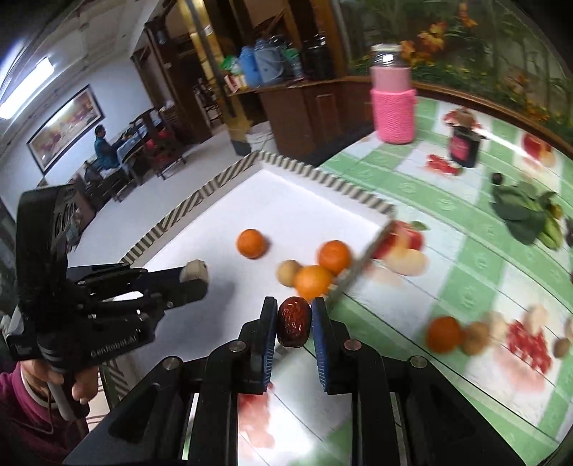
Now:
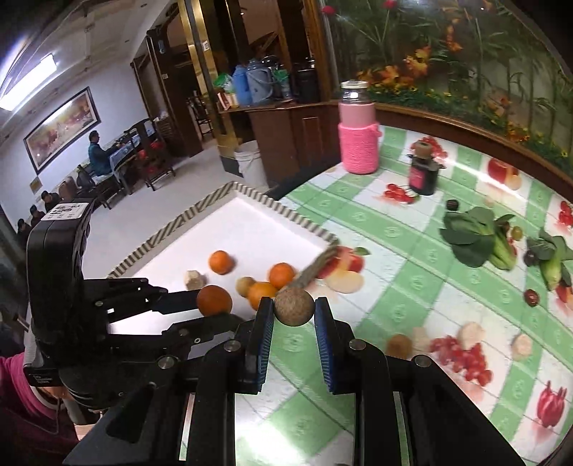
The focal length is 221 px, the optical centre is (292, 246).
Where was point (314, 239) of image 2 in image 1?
[367, 212]
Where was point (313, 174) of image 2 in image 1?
[346, 144]
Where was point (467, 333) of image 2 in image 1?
[535, 317]
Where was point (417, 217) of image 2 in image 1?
[467, 189]
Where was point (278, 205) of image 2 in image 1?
[318, 173]
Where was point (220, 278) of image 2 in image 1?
[253, 263]
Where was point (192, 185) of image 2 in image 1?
[204, 171]
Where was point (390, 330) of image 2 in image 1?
[462, 317]
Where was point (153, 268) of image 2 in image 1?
[167, 255]
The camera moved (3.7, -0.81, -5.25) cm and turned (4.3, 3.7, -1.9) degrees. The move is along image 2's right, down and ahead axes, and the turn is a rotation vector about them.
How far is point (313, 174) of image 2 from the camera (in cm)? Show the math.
Same point in image 1: (346, 144)
Lens distortion: too large to triangulate
Estimated depth ~ 43.0 cm
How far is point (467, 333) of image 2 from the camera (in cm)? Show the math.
Same point in image 1: (535, 317)
Lens distortion: too large to triangulate
Estimated depth ~ 15.6 cm
